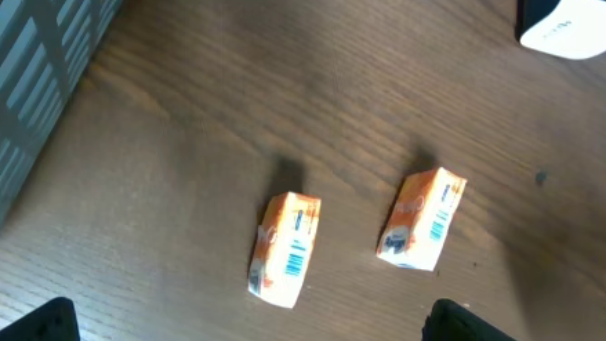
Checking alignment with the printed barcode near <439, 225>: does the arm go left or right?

Right

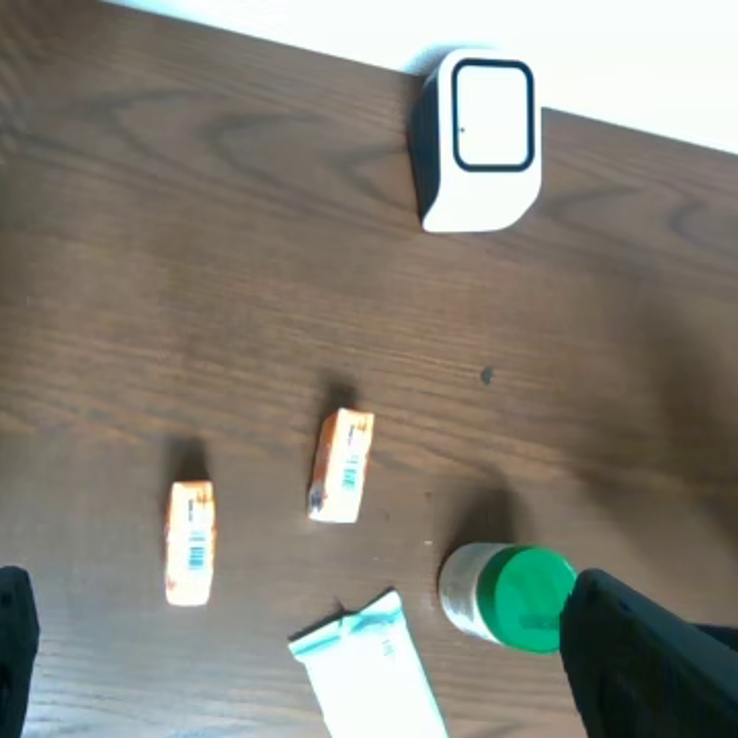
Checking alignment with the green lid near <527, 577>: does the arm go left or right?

Right

